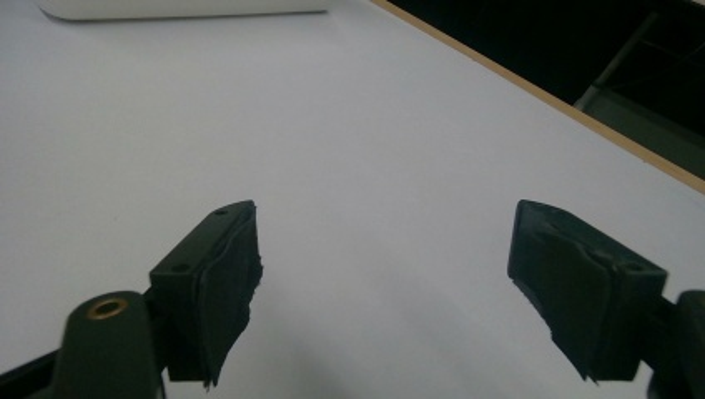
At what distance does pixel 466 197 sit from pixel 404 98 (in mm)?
115

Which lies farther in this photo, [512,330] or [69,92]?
[69,92]

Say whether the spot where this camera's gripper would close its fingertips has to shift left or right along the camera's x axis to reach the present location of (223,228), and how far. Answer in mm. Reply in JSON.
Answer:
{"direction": "left", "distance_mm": 37}

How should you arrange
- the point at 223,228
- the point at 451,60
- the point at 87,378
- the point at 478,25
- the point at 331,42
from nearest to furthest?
the point at 87,378, the point at 223,228, the point at 331,42, the point at 451,60, the point at 478,25

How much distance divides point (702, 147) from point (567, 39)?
64.6 cm

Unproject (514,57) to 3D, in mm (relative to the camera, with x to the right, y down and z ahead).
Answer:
(738, -643, 1628)

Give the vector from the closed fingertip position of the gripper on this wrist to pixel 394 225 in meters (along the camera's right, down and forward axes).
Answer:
(0.015, 0.008, 0.085)

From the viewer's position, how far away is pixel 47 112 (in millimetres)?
190

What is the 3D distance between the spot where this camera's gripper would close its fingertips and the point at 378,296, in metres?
0.063

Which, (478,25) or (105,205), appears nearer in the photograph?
(105,205)

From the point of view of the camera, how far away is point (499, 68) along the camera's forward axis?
48.2 centimetres

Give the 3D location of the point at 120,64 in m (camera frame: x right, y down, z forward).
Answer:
(-0.152, -0.089, 0.236)

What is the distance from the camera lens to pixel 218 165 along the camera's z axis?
19.5 centimetres

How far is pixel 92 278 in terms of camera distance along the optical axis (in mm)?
136

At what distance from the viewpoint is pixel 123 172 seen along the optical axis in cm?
17.5

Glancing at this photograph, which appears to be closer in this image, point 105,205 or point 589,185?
point 105,205

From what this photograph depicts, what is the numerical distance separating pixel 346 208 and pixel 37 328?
13.4cm

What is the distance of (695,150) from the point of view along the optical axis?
1.358 metres

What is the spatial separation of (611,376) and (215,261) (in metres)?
0.081

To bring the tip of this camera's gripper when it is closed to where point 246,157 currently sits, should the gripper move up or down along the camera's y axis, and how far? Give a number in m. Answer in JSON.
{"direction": "up", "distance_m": 0.030}

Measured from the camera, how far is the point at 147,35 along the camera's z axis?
0.887 ft

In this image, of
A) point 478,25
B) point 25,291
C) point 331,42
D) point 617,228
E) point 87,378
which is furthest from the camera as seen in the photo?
point 478,25

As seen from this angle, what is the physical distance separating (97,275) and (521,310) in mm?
188

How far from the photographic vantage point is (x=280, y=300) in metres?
0.150

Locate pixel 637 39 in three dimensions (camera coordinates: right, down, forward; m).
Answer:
(1.055, -0.591, 1.324)

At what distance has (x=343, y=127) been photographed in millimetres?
251

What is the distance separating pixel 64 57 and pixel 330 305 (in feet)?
0.756
